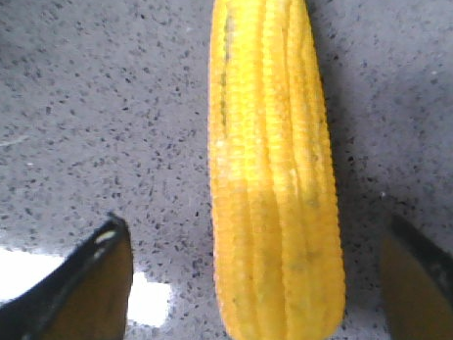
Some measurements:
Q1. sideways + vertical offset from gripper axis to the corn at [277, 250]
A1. Go 0.8 cm right and 3.3 cm down.

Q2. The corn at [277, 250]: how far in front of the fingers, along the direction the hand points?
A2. 4.6 cm or so.

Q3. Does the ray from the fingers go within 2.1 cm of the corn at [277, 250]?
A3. no

